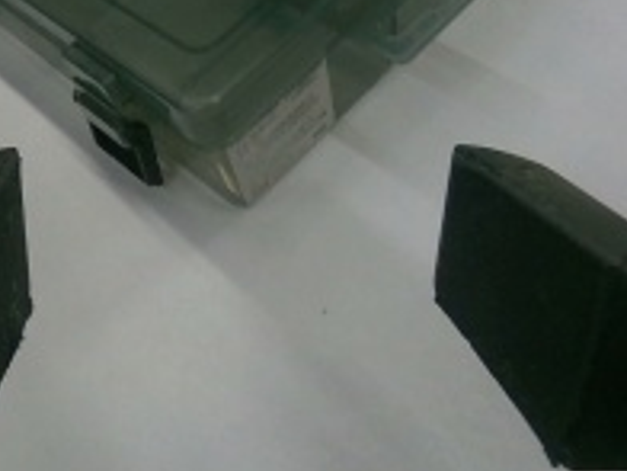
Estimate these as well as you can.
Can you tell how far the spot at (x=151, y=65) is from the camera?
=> Roughly 0.160 meters.
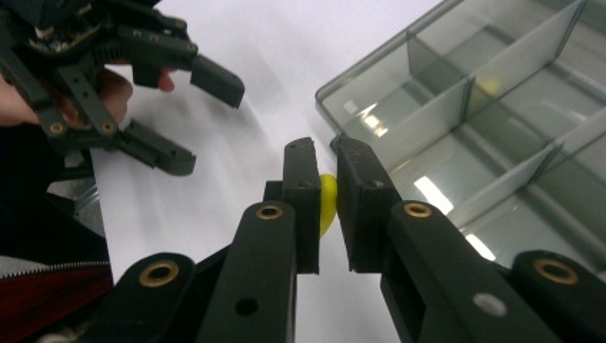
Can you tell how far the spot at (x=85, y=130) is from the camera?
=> Roughly 0.165 meters.
